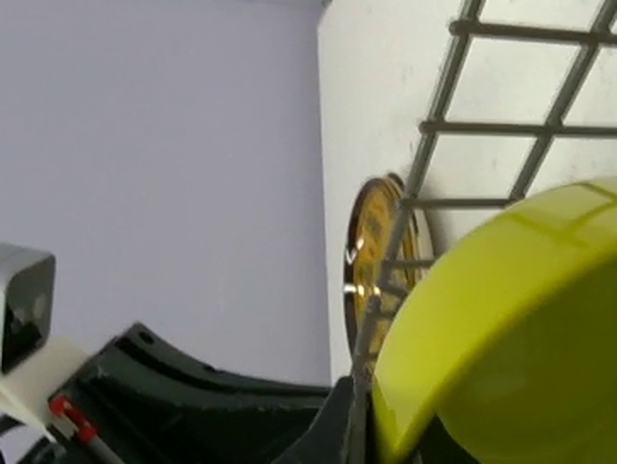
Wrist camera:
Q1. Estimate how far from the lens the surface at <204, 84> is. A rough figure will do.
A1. 81 cm.

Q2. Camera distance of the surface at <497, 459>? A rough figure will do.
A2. 16 cm.

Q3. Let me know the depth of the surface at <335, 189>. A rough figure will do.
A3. 71 cm.

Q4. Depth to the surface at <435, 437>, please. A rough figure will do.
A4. 10 cm.

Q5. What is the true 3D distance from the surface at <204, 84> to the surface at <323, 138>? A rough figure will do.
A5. 16 cm.

